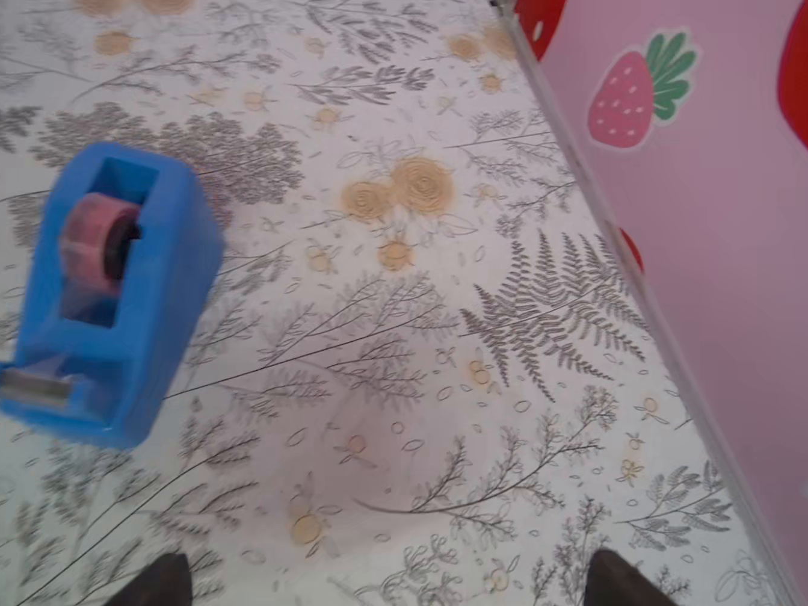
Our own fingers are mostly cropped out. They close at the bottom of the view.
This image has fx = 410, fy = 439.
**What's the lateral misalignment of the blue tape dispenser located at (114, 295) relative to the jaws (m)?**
Left by 0.116 m.

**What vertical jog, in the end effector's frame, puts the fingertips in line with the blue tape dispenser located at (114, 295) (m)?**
Up by 0.030 m.

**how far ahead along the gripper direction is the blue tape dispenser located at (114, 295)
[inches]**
3.9 in.

